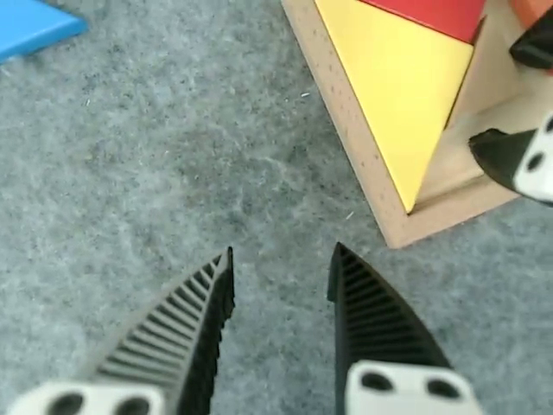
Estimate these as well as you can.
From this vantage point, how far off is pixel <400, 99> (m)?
0.140

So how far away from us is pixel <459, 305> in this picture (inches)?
5.7

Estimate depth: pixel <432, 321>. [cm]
14.7

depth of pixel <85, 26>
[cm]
15.1

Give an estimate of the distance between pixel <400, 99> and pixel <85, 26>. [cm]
12.2

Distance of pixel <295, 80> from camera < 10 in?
yes

